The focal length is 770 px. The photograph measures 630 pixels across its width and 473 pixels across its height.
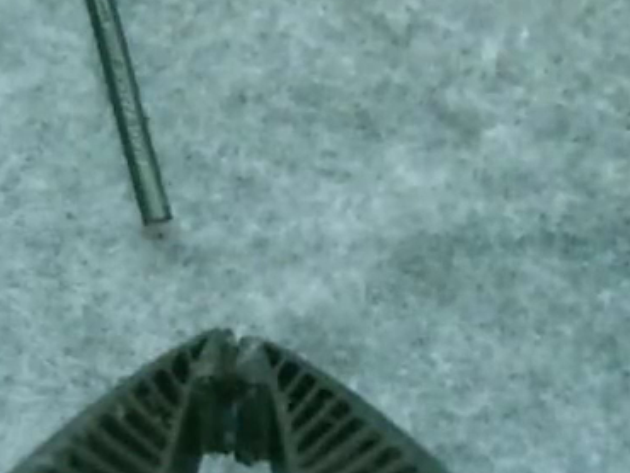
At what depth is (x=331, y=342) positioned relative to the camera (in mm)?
142

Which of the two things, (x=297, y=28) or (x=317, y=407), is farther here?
(x=297, y=28)

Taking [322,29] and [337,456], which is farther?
[322,29]

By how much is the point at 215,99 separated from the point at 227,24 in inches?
0.60

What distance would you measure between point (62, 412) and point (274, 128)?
2.55 inches

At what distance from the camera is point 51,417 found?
13.7cm

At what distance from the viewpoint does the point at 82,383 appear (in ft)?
0.453

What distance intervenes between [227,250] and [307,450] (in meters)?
0.052

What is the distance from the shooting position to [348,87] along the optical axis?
148mm

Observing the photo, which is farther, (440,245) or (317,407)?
(440,245)

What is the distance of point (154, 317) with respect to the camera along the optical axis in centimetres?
14.0

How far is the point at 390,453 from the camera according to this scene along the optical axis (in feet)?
0.321

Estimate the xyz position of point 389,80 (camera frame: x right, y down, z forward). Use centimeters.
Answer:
(1.4, -3.0, 14.9)

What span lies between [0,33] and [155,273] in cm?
5.5

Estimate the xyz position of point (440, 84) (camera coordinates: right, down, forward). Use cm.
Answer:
(2.4, -3.0, 15.0)

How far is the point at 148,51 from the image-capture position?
0.146 metres

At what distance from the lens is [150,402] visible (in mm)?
107

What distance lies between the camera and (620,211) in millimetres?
150

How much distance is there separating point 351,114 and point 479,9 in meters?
0.034

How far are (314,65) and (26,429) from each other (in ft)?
0.280

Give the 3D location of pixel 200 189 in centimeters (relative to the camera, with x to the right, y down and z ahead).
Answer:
(-2.2, -0.9, 14.3)
